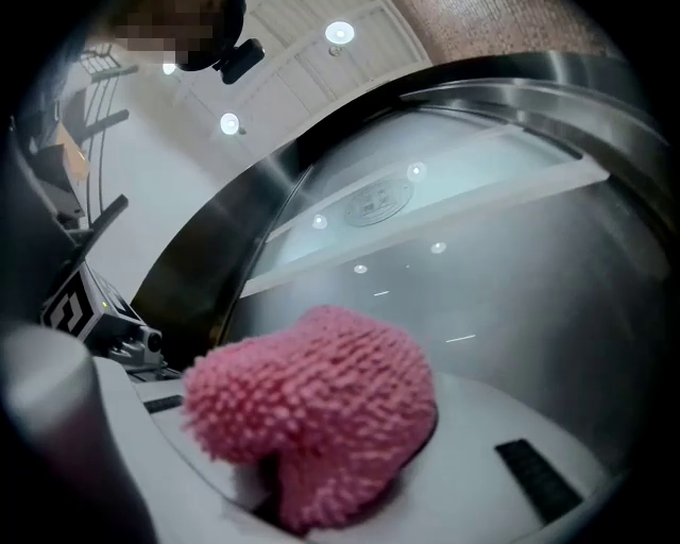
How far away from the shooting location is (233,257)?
44.2 centimetres

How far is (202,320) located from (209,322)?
0.020 m

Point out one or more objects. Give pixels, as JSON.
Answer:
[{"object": "pink chenille cloth", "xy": [320, 415]}]

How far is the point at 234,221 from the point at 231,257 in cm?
13.5

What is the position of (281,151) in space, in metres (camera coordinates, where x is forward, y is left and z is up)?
(0.786, 0.370, 0.726)

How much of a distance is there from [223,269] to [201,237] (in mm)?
116

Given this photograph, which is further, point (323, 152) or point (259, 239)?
point (323, 152)

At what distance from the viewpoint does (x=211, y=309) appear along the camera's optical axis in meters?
0.351

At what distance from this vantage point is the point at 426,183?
0.694 feet

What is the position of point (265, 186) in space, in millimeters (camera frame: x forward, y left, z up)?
(623, 348, 386)

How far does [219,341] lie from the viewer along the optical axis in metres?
0.329

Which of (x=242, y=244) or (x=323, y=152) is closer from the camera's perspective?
(x=242, y=244)

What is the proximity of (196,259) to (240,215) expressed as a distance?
0.231m

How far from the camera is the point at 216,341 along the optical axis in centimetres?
32.6

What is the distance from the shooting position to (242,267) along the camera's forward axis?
0.461m

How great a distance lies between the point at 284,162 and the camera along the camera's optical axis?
78.3cm

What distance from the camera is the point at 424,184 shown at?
0.212 metres
